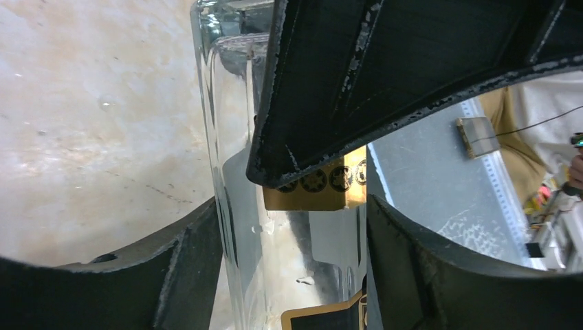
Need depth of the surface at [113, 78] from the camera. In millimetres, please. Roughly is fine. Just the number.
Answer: 203
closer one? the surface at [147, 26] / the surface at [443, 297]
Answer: surface at [443, 297]
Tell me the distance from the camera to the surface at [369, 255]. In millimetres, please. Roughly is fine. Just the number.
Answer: 130
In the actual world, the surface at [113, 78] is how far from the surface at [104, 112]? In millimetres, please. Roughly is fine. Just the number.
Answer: 27
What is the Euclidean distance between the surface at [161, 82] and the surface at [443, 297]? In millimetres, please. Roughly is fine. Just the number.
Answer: 227
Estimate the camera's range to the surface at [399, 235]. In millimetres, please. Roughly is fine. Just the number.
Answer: 94
